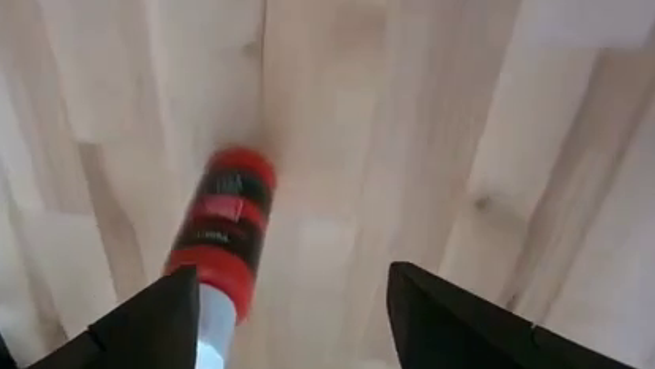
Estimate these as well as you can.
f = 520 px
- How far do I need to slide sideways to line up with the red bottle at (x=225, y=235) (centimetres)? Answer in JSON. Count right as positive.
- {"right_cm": -2.2}
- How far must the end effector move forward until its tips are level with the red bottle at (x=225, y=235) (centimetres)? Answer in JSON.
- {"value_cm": 7.8}
